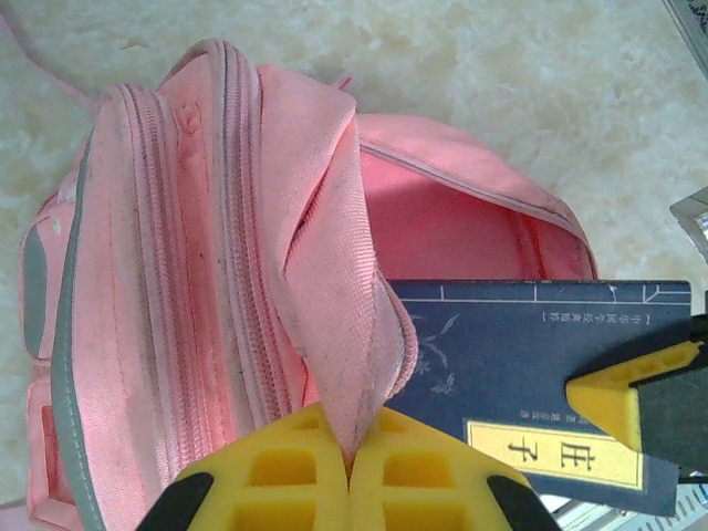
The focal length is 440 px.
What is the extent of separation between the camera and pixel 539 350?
0.237 m

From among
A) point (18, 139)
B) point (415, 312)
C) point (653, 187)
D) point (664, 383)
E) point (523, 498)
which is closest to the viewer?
point (523, 498)

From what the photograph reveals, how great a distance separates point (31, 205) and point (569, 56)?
1.997 feet

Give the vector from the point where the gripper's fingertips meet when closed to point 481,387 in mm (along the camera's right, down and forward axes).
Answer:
(78, 35, 160)

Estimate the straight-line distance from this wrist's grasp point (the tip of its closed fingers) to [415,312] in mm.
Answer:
170

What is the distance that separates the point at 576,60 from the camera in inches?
20.04

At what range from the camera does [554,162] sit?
0.492 metres

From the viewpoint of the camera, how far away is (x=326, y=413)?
80 mm

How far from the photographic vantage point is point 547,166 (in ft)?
1.609

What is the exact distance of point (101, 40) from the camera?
0.448 m

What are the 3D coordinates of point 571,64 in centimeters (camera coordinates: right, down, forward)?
(26.5, -24.1, 50.7)

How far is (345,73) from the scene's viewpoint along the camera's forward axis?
18.68 inches

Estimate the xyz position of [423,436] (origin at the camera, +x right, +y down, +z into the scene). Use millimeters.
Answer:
(13, 29, 76)

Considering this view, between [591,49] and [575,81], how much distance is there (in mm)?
48

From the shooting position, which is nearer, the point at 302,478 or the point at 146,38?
the point at 302,478

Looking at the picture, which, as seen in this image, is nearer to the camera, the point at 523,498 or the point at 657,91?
the point at 523,498

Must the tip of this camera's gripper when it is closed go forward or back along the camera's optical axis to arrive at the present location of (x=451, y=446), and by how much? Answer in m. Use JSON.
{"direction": "back", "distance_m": 0.021}

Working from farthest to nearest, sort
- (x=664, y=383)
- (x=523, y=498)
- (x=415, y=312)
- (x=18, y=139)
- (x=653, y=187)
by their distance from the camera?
(x=653, y=187)
(x=18, y=139)
(x=415, y=312)
(x=664, y=383)
(x=523, y=498)

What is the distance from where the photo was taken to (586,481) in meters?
0.242

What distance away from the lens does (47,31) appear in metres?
0.443

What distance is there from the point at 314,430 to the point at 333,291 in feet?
0.090

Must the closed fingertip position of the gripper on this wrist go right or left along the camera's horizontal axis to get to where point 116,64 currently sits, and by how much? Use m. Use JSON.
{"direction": "left", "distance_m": 0.240}

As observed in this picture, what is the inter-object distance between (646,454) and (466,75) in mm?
419

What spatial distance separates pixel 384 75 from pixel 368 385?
0.466 meters

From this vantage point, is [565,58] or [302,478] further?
[565,58]

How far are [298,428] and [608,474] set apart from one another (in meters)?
0.236

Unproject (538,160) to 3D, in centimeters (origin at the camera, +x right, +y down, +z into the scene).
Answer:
(21.7, -12.2, 49.0)
